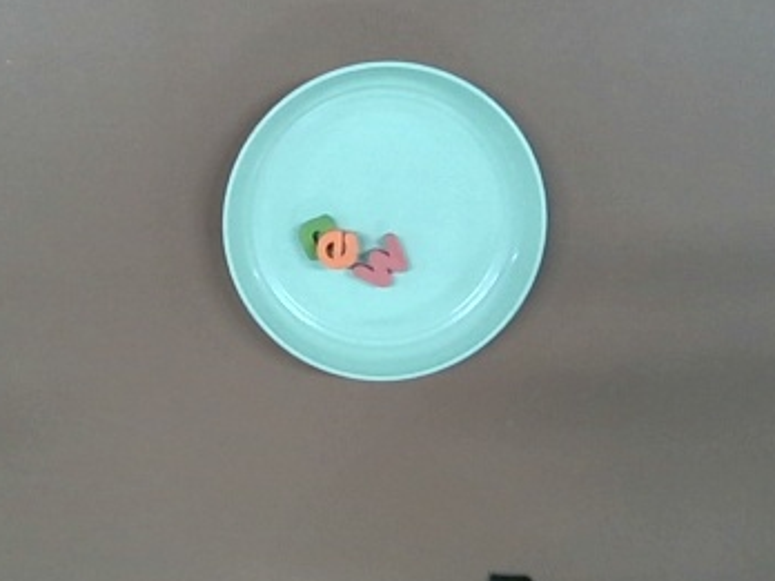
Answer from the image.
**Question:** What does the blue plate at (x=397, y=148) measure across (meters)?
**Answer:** 0.198

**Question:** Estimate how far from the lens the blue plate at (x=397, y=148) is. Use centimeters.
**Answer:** 53.5

